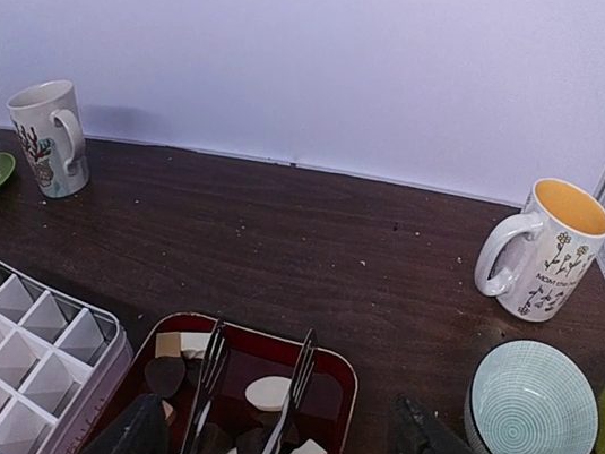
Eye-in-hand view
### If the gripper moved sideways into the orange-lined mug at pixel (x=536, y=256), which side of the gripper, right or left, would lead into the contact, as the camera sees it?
right

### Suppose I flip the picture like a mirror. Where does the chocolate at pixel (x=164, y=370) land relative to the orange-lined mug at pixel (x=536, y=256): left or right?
right

